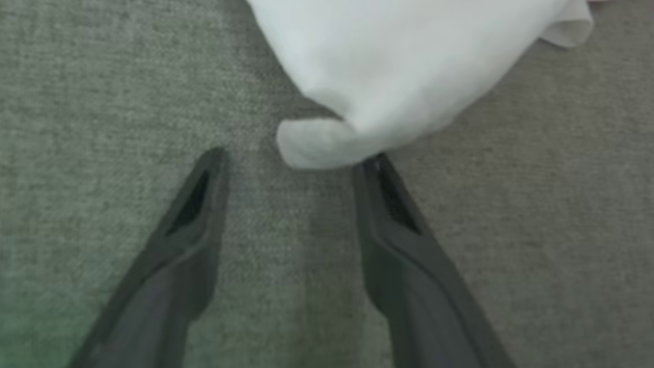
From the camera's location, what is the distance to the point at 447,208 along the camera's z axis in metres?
0.119

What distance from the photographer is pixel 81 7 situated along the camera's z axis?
92 millimetres

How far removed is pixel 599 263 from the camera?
13.4cm

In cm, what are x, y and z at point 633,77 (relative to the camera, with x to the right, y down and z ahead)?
(9.2, -3.2, 15.6)

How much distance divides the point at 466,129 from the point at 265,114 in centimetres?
5.1

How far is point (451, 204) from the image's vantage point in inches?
4.72

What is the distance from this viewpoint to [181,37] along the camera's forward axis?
0.100 m

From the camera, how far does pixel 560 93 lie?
5.61 inches

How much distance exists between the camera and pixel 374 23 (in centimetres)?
10.4

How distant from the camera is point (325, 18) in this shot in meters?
0.103

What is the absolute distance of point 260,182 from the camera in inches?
3.90

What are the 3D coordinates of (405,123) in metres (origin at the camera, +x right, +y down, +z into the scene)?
(0.015, -0.012, 0.098)

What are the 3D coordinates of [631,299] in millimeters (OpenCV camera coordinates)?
(75, 28, 136)
